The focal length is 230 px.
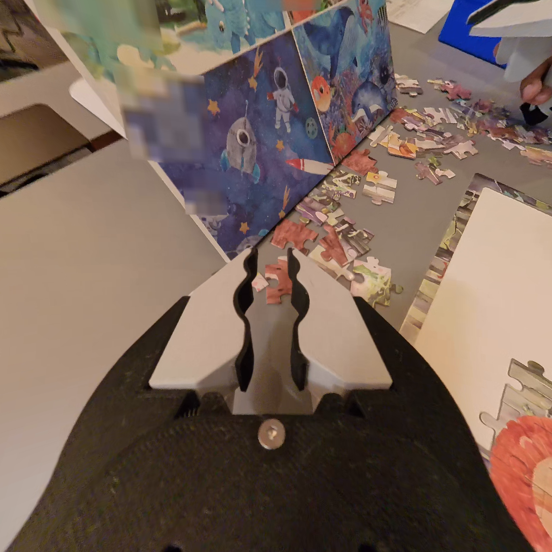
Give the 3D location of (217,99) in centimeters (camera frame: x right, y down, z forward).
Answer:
(-3.8, -11.5, 15.1)

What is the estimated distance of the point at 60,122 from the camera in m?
0.253

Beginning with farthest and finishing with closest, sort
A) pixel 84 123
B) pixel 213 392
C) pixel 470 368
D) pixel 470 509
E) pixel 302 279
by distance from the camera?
1. pixel 84 123
2. pixel 470 368
3. pixel 302 279
4. pixel 213 392
5. pixel 470 509

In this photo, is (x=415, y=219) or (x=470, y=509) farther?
(x=415, y=219)

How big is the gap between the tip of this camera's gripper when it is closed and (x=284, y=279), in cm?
3.8

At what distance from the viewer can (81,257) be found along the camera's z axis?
0.607 feet

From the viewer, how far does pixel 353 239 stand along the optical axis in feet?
0.679

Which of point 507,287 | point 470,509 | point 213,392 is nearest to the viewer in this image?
point 470,509

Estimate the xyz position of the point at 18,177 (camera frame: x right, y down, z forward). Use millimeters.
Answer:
(-243, -93, 219)

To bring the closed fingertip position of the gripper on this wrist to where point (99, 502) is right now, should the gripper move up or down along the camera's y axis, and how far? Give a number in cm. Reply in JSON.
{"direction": "down", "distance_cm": 5.5}

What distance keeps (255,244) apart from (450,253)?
173 millimetres

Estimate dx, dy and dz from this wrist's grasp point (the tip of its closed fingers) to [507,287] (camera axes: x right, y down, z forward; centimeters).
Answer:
(19.4, 2.4, 4.2)

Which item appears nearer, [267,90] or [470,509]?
[470,509]

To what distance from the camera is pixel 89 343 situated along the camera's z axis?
15.7cm

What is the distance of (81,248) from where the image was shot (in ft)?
0.617

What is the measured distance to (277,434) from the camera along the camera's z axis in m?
0.052

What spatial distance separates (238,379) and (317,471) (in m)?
0.034

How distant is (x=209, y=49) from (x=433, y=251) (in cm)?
22.6

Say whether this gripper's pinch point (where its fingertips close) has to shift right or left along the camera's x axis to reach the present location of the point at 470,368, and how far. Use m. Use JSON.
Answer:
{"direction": "right", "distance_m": 0.138}

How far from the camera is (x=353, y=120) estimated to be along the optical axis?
0.246m

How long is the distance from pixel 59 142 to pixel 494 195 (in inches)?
17.93

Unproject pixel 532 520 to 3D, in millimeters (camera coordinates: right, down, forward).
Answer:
(143, 137, 129)

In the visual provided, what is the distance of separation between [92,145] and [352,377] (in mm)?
327

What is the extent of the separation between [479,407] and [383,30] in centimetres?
36.4

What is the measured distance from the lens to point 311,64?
196 mm

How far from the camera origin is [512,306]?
0.187m

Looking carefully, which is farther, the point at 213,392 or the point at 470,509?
the point at 213,392
